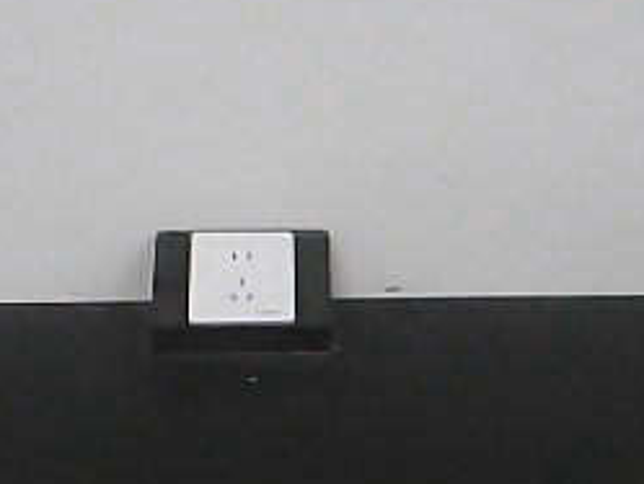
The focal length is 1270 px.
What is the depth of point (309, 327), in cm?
102.7
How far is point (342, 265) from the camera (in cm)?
110.1
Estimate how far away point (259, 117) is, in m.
1.043
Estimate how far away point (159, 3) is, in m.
1.003
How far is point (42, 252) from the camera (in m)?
1.080
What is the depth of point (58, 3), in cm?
99.3
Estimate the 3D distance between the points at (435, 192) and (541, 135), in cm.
10.0
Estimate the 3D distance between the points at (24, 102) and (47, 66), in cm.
3.7
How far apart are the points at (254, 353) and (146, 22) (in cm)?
27.7
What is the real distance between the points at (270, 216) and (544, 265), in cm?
24.2
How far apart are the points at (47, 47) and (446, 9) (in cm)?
31.7
